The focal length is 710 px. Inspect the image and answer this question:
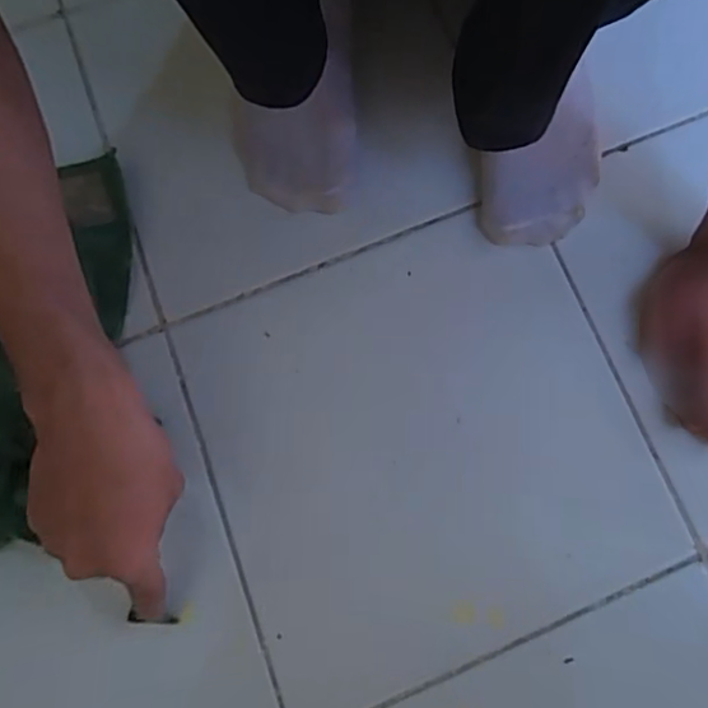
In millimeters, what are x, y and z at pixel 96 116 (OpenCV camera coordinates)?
(-210, -196, 598)

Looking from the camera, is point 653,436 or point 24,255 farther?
point 653,436

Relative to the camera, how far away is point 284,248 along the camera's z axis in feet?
1.857

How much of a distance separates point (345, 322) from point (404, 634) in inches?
8.67

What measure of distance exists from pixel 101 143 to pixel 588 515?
47.6 cm

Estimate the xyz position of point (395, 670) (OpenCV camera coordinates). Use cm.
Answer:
(3.0, 20.9, 50.4)

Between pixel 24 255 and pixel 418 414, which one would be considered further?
pixel 418 414

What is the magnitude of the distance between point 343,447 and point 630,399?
21.4 cm

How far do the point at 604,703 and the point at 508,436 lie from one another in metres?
0.181

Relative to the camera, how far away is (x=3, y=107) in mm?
389

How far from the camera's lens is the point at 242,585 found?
52.6cm

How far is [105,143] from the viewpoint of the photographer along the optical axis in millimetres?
591

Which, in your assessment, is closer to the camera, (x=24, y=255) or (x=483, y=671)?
(x=24, y=255)

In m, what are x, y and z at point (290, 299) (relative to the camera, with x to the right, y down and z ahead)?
(-0.047, -0.043, 0.554)

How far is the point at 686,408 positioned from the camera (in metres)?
0.485

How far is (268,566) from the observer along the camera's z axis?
0.527 meters

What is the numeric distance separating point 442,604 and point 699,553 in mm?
181

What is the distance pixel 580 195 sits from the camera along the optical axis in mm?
522

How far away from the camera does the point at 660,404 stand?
502 millimetres

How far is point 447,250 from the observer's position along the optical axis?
0.545 metres

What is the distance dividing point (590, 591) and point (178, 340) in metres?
0.346
